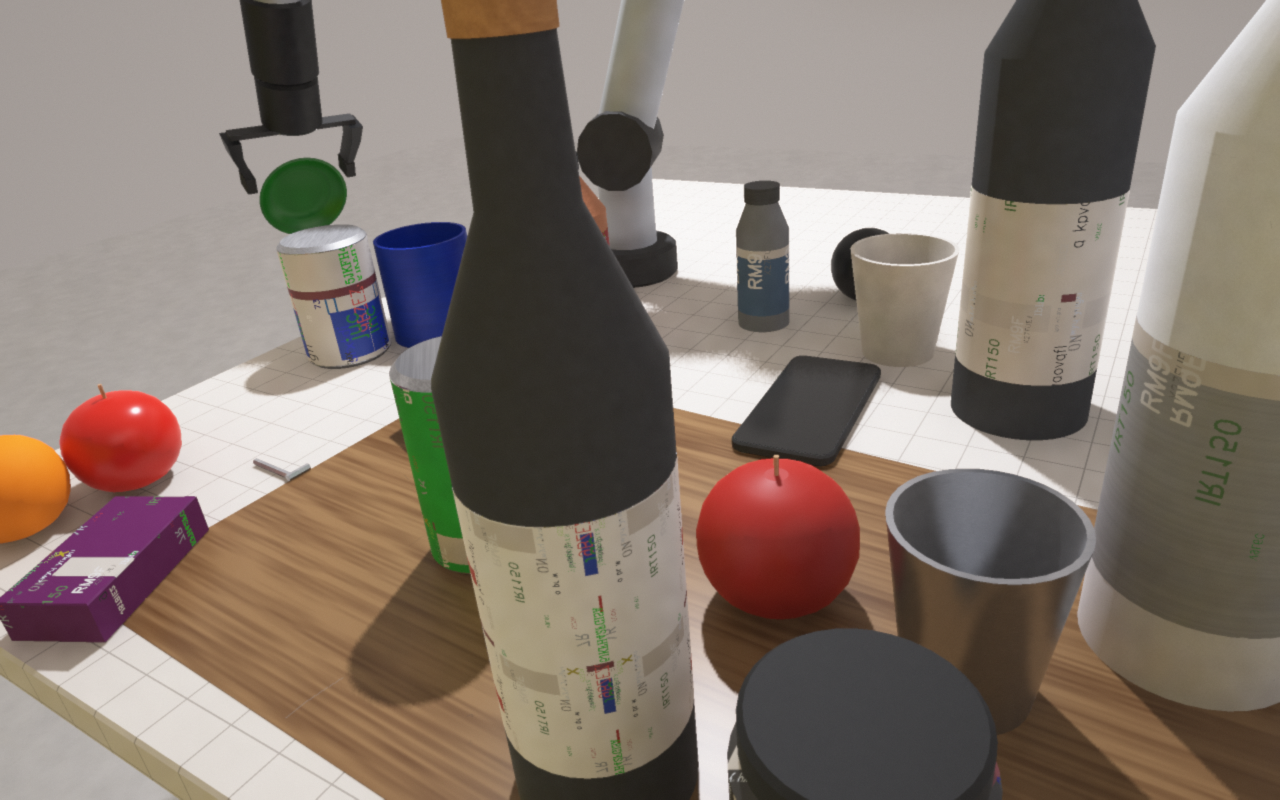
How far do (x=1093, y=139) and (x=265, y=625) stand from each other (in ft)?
1.70

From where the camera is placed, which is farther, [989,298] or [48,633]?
[989,298]

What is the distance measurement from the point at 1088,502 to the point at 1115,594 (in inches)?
5.34

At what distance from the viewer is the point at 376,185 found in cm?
510.3

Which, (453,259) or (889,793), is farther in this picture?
(453,259)

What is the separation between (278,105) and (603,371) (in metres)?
0.74

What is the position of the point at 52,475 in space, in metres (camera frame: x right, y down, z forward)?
(-0.370, 0.048, 0.540)

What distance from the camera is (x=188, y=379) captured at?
2.75 m

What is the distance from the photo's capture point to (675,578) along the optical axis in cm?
29.3

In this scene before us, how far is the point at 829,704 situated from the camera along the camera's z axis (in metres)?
0.24

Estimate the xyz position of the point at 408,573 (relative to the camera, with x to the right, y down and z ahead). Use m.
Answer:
(-0.131, 0.098, 0.486)

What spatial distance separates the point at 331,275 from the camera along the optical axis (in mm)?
710

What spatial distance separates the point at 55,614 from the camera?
447 mm

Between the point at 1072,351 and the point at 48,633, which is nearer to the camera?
the point at 48,633

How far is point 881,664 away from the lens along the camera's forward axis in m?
0.25

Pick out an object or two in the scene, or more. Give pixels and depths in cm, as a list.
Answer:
- hex key [282,471]: 59.0 cm

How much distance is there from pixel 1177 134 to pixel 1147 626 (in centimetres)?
19.9

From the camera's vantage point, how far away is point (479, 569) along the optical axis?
0.28 meters
